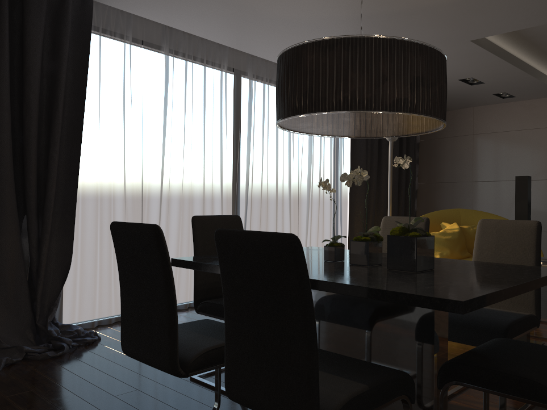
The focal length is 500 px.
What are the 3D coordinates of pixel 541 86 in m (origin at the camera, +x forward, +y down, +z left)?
(5.72, -1.44, -3.24)

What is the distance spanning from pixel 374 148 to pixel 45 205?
442 centimetres

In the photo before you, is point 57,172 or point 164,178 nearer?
point 57,172

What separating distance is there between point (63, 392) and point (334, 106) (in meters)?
2.17

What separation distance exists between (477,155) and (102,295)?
5.32 metres

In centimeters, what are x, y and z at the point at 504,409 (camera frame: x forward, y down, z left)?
(223, 96, -107)

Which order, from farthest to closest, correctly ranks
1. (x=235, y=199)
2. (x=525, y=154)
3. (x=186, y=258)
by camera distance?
(x=525, y=154) → (x=235, y=199) → (x=186, y=258)

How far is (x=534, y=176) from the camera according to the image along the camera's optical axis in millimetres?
6399

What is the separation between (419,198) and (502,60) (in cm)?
344

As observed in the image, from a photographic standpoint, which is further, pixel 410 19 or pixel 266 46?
pixel 266 46

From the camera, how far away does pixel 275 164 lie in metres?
5.88

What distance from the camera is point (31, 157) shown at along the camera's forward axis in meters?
3.76

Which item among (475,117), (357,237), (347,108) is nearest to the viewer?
(347,108)

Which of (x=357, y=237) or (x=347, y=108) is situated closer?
(x=347, y=108)

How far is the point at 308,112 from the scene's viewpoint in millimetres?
2055

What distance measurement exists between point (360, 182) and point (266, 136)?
3.73 m

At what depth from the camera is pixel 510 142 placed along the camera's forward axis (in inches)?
262

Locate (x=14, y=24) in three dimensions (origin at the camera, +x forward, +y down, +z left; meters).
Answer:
(3.75, -1.28, 1.81)

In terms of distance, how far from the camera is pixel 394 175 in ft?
24.0

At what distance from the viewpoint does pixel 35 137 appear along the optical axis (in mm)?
3773

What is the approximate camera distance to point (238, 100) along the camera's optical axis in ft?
18.0

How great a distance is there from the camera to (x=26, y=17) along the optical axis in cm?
369

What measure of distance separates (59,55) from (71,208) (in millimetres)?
1131
